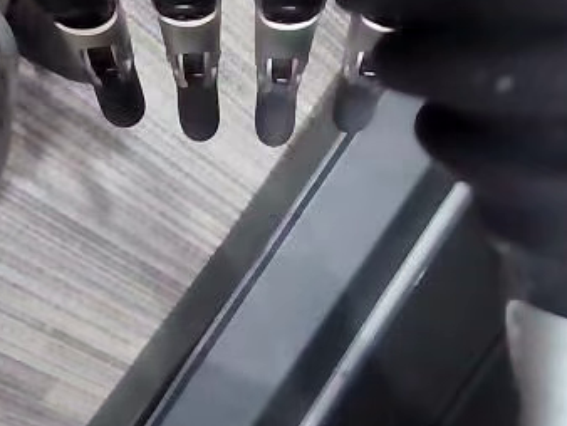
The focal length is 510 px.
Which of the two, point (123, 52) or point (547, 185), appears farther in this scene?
point (123, 52)

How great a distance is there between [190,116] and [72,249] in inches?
18.20

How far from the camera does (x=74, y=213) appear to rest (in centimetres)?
57.1

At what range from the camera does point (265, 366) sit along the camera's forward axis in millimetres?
550

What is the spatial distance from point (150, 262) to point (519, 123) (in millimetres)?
583

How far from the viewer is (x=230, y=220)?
642 millimetres

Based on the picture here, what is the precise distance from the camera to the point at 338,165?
56.5 cm

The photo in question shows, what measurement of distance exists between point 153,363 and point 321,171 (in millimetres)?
315

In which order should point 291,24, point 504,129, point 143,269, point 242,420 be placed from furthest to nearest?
point 143,269 → point 242,420 → point 291,24 → point 504,129

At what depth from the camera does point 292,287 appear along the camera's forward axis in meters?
0.56

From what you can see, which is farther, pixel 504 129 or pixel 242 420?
pixel 242 420

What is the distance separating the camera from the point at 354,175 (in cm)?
57.2

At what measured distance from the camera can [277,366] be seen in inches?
21.84

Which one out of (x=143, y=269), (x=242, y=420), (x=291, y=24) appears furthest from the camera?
(x=143, y=269)

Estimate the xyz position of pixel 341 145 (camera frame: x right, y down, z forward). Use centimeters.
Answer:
(6.2, -7.2, 56.4)

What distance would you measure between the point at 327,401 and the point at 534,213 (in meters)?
0.56

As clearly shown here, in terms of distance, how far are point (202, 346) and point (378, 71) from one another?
0.49 meters

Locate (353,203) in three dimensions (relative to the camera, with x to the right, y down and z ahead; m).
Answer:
(0.077, -0.009, 0.574)

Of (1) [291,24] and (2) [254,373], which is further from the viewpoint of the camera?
(2) [254,373]

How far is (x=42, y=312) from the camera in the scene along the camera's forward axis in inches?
22.27

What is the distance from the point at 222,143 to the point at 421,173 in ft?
0.78

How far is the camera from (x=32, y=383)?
56.8 cm

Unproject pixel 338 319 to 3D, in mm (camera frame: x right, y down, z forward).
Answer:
(62, 123, 578)
